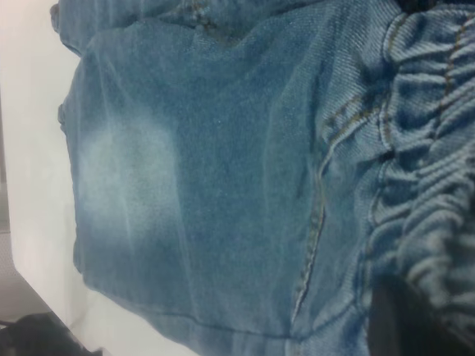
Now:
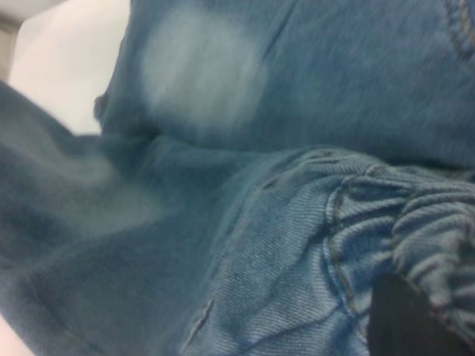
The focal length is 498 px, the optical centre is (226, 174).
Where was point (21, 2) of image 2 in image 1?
out of view
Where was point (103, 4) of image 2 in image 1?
out of view
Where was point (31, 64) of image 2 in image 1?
out of view
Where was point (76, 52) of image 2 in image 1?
out of view
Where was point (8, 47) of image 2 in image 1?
out of view
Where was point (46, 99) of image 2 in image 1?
out of view
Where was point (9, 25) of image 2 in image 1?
out of view
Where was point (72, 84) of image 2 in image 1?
out of view
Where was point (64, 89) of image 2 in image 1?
out of view
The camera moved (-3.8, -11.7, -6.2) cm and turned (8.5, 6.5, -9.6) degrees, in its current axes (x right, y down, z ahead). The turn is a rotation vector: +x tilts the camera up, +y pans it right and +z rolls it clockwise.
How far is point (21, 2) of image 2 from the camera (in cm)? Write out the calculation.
Same point in image 1: out of view, so can't triangulate
Estimated depth ≈ 83.7 cm
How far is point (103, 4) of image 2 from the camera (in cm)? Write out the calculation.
Same point in image 1: out of view, so can't triangulate
Estimated depth ≈ 66.0 cm
